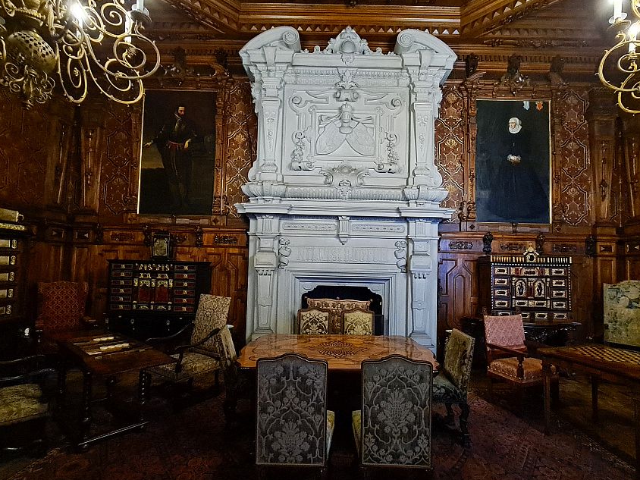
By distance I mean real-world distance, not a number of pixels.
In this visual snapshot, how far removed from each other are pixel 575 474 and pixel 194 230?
5.68 meters

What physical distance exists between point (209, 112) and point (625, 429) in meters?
7.03

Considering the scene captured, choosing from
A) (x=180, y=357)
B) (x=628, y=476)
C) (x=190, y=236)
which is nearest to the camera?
(x=628, y=476)

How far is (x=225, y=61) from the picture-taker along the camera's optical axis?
6013 millimetres

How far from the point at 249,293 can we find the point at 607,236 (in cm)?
584

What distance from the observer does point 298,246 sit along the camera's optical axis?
17.3 feet

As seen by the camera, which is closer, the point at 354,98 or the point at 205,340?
the point at 205,340

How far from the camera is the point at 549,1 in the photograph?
4.77m

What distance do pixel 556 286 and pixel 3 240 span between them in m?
7.71

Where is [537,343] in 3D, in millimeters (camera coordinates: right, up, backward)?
(2254, -1079, -3496)

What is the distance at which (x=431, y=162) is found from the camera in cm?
534

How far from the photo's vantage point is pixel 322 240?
5266 mm

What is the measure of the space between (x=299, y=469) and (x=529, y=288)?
4549mm

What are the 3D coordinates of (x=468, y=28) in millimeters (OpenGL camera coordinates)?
(2309, 3277, -5372)

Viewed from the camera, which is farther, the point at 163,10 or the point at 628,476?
the point at 163,10

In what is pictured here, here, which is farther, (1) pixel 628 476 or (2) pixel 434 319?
(2) pixel 434 319

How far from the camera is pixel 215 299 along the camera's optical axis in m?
4.48

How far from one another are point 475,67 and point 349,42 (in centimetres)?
220

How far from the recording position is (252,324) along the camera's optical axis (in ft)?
17.1

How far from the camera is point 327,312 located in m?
4.22

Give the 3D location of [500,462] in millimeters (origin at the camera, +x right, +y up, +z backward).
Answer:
(1475, -1817, -2745)

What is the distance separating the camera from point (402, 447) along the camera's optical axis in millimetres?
2060

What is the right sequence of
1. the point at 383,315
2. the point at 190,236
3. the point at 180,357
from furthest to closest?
the point at 190,236 > the point at 383,315 > the point at 180,357
